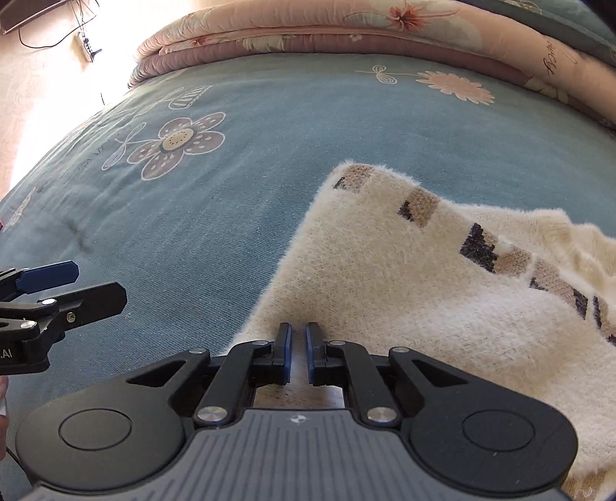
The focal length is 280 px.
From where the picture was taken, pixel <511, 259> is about 153 millimetres away.
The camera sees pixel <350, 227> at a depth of 173 millimetres.
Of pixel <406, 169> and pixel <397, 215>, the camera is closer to pixel <397, 215>.
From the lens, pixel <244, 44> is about 617 millimetres away.
